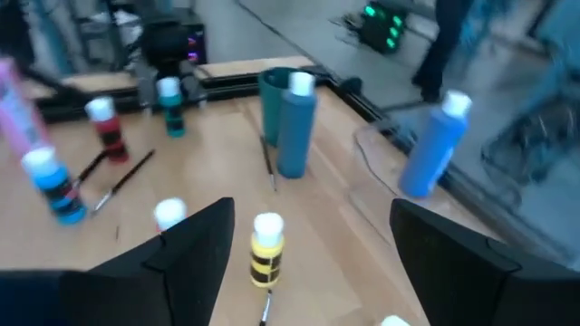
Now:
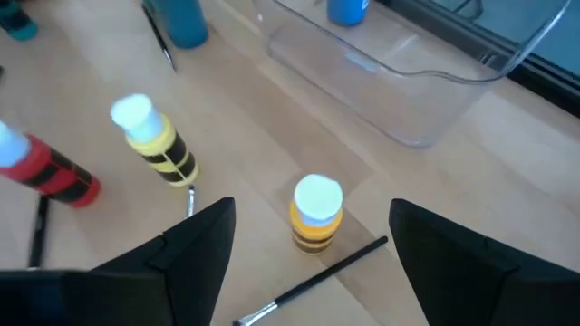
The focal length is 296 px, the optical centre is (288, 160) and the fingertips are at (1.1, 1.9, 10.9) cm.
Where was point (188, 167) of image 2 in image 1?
[275, 274]
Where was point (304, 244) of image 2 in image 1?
out of view
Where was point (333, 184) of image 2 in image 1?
[406, 324]
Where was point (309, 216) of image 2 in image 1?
out of view
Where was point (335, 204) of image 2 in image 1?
out of view
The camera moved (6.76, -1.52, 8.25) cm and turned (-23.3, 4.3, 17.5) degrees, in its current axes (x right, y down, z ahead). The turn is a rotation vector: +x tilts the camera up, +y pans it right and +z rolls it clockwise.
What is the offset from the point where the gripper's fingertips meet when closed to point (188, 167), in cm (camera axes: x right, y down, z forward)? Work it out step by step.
Same point in image 1: (275, 274)
Lens distortion: small
With the camera's turn undone = (275, 274) rotated by (23.3, -4.3, -17.5) degrees = (269, 152)
Shift in x = 269 - 188 = 81 px
Pixels from centre = 269 - 288 = -19 px
Depth = (focal length * move right - pixels from centre * move ahead) / shift = (296 * 6.76 - (-19) * 8.25) / 81 = (2000.96 - (-156.75)) / 81 = 2157.71 / 81 = 26.6 cm
Right of the camera = (x - centre x) * depth / focal length = (188 - 288) * 26.6 / 296 = -9.0 cm
Down from the camera = (y - centre y) * depth / focal length = (167 - 160) * 26.6 / 296 = 0.6 cm
From the fingertips = (right, down, depth) - fingertips = (-9.0, 0.6, 26.6) - (1.1, 1.9, 10.9) = (-10.1, -1.3, 15.7) cm
Between the fingers? no
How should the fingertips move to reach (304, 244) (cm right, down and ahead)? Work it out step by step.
Same point in image 1: out of view, so can't triangulate
Estimated depth ~ 21.0 cm
Right of the camera = (x - centre x) * depth / focal length = (304 - 288) * 21.0 / 296 = 1.1 cm
Down from the camera = (y - centre y) * depth / focal length = (244 - 160) * 21.0 / 296 = 6.0 cm
From the fingertips = (right, down, depth) - fingertips = (1.1, 6.0, 21.0) - (1.1, 1.9, 10.9) = (0.0, 4.1, 10.1) cm
Between the fingers? no
